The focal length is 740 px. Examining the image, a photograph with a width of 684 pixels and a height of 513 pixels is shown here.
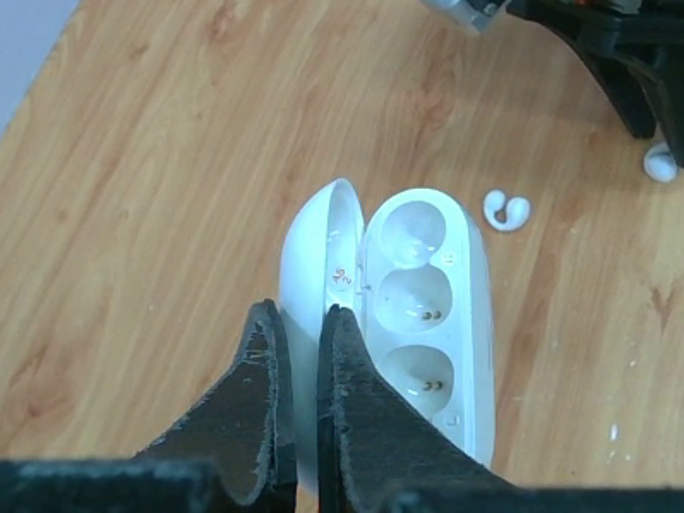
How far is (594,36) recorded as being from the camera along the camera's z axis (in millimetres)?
338

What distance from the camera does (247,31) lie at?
0.56 meters

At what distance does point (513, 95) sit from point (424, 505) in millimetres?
472

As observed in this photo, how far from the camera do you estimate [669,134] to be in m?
0.39

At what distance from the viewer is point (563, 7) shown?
1.159ft

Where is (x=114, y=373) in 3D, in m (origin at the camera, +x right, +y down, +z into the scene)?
(-0.147, 0.075, 0.474)

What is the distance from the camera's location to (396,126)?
49.4 centimetres

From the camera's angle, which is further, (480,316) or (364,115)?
(364,115)

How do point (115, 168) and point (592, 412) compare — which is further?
point (115, 168)

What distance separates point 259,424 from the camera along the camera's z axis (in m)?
0.09

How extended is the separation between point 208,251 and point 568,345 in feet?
0.77

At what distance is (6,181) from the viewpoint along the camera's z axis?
0.57 metres

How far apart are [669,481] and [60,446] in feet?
1.15

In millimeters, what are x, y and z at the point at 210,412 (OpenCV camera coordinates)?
(-16, 19, 91)

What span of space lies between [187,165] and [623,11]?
1.019 ft

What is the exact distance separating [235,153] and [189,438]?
1.475ft

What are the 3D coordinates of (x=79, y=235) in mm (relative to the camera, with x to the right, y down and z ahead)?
(-189, -15, 525)

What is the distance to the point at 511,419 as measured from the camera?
0.40m

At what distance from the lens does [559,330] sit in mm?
414

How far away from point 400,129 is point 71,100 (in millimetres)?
274

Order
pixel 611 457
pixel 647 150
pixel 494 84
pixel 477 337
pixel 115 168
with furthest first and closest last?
pixel 115 168 → pixel 494 84 → pixel 647 150 → pixel 611 457 → pixel 477 337

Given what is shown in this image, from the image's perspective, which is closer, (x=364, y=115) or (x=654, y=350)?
(x=654, y=350)

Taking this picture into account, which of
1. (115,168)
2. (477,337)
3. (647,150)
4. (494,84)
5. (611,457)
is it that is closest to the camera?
(477,337)
